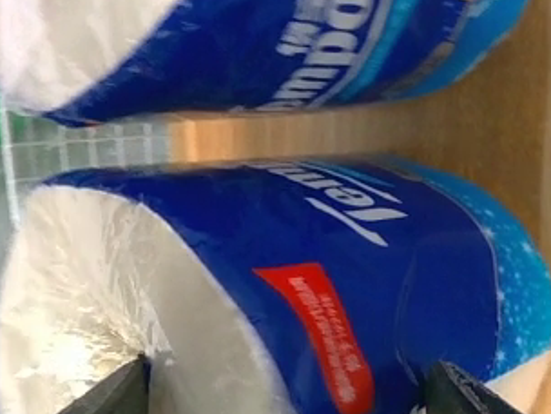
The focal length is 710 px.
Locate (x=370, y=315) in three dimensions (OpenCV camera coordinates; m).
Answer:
(0.019, 0.022, 0.139)

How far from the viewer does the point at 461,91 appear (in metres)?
0.210

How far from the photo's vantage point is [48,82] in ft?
0.507

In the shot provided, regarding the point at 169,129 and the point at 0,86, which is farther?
the point at 169,129

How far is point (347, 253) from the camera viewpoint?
0.147 m

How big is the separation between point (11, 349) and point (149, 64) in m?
0.084

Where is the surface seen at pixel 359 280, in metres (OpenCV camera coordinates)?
(0.017, 0.015, 0.143)

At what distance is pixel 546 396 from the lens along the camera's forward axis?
0.199 m

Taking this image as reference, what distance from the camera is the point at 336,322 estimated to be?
0.435ft

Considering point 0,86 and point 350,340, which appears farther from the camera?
point 0,86

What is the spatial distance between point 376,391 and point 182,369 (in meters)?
0.037

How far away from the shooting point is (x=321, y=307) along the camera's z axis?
13.3cm

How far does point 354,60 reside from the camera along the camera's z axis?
163 mm

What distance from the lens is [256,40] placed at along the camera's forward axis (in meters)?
0.140

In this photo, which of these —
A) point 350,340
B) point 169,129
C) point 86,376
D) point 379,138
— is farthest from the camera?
point 169,129

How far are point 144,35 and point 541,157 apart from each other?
0.117 m

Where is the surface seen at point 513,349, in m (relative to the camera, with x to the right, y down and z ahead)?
(0.059, 0.035, 0.170)

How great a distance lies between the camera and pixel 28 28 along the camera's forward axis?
0.157 m

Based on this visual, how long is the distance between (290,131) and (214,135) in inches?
1.71

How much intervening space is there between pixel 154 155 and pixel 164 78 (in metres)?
0.196

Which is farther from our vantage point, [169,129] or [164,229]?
[169,129]

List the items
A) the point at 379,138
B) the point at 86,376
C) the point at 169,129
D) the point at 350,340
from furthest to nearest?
the point at 169,129
the point at 379,138
the point at 86,376
the point at 350,340

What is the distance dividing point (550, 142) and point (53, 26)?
129 millimetres
